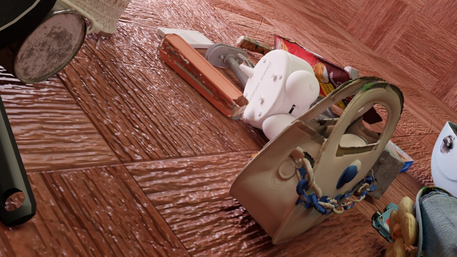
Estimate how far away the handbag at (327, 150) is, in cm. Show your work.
Edge pixels: (253, 218), (403, 95)
Physical size parallel to the image plane: about 21.3 cm
Size in pixels = sqrt((403 - 253)^2 + (218 - 95)^2) = 194 px
Focal length: about 450 px
Distance from the camera = focal length * physical size / size in pixels = 450 * 21.3 / 194 = 49.4 cm
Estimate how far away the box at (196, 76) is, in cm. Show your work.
Edge pixels: (162, 39), (243, 111)
Physical size parallel to the image plane: about 17.0 cm
Size in pixels = sqrt((243 - 162)^2 + (111 - 39)^2) = 108 px
Distance from the camera = focal length * physical size / size in pixels = 450 * 17.0 / 108 = 70.8 cm
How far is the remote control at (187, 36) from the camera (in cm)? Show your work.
Edge pixels: (159, 27), (211, 45)
Physical size parallel to the image plane: about 10.6 cm
Size in pixels = sqrt((211 - 159)^2 + (45 - 27)^2) = 55 px
Distance from the camera = focal length * physical size / size in pixels = 450 * 10.6 / 55 = 86.7 cm
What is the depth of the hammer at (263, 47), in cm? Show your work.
Edge pixels: (236, 40), (358, 76)
Physical size parallel to the image plane: about 31.3 cm
Size in pixels = sqrt((358 - 236)^2 + (76 - 40)^2) = 127 px
Distance from the camera = focal length * physical size / size in pixels = 450 * 31.3 / 127 = 110.9 cm
